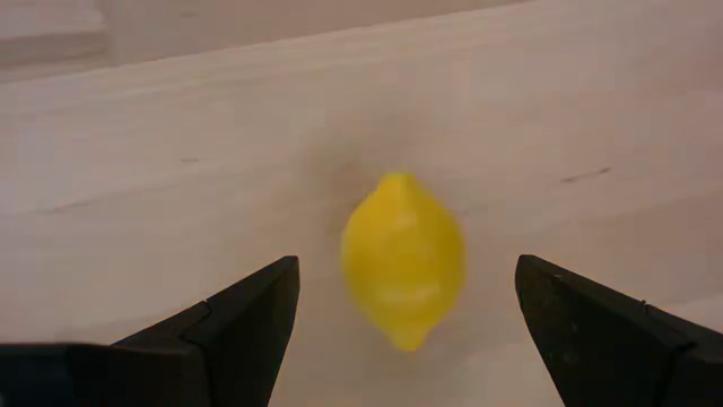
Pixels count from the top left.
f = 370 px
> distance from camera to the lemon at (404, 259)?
11.7 cm.
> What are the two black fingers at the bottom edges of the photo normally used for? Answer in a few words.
Gripping and holding objects
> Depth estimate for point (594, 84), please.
15.6 cm.
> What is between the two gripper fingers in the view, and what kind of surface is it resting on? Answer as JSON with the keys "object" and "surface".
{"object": "lemon", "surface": "light wooden surface"}
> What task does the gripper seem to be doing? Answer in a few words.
Reaching to pick up a lemon
